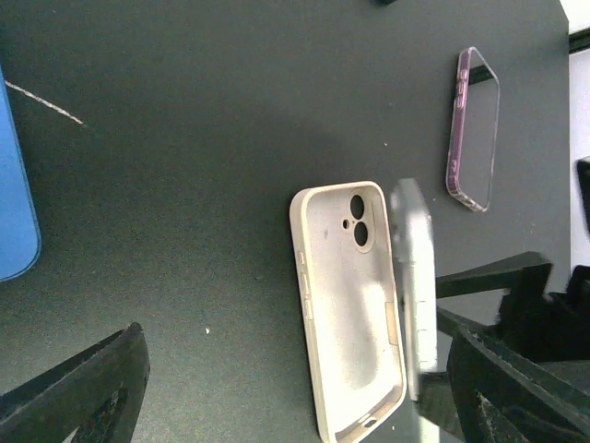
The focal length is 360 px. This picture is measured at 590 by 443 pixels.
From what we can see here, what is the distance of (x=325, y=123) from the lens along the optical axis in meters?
0.219

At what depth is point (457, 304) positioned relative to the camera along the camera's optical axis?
0.327 m

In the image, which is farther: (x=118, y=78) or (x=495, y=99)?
(x=495, y=99)

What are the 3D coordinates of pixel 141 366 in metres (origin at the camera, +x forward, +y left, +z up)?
(0.092, 0.040, -0.036)

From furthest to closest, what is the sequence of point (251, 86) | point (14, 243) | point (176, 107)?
1. point (251, 86)
2. point (176, 107)
3. point (14, 243)

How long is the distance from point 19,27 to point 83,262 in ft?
0.270

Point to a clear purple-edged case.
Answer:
(475,129)

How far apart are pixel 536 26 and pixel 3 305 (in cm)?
68.7

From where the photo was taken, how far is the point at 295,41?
0.672 feet

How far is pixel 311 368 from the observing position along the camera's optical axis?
7.95 inches

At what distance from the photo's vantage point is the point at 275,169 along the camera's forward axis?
0.192 meters

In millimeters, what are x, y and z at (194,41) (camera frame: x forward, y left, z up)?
(163, 46, 83)

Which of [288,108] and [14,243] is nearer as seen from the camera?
[14,243]

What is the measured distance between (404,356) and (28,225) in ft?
0.794

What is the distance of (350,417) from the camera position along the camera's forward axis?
0.223 m

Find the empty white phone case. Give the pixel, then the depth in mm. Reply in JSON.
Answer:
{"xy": [350, 314], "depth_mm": 227}

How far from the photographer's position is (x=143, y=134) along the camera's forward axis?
14.7cm

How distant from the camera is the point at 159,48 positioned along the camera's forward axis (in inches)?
6.00

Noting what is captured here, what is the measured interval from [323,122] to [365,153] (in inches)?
1.69
